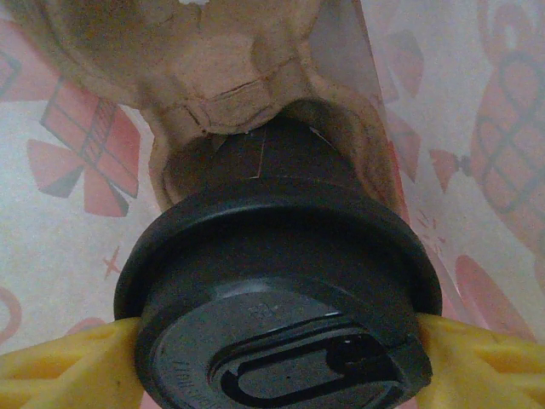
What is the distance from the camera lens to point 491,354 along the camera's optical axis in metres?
0.071

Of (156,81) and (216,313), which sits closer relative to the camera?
(216,313)

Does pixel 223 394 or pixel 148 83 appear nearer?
pixel 223 394

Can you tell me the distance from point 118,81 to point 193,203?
0.252ft

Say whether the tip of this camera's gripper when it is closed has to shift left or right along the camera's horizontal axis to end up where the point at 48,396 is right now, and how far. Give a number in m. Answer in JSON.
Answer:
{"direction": "left", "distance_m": 0.039}

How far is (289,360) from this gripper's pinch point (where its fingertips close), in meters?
0.018

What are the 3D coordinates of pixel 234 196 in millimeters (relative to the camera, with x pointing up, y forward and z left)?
(2, 73, 9)

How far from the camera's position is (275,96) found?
124 millimetres

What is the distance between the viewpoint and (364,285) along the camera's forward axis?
0.223 ft

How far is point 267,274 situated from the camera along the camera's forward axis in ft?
0.210

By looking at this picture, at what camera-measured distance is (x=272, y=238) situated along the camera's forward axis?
2.79 inches

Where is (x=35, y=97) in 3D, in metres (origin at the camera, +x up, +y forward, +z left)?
(0.036, 0.112, 0.081)

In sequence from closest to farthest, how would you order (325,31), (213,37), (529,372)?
(529,372) < (213,37) < (325,31)

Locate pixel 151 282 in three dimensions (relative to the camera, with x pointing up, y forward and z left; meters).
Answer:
(-0.019, 0.083, 0.031)

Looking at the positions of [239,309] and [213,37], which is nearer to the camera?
[239,309]

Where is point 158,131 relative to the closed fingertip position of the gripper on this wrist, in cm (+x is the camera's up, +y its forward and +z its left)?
(6.5, 4.3, 4.8)

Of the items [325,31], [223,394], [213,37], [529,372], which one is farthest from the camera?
[325,31]

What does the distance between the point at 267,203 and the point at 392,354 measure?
44mm

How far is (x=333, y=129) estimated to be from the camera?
0.140m

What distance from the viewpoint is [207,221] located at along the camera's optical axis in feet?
0.241

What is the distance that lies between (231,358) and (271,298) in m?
0.021

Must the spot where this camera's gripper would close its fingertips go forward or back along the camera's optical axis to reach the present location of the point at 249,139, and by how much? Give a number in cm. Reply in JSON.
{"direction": "forward", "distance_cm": 3.1}

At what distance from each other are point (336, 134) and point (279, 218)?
78 millimetres

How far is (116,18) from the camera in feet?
0.413

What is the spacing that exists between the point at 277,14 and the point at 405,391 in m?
0.118

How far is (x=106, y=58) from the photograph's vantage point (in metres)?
0.123

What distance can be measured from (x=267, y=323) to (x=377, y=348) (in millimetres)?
26
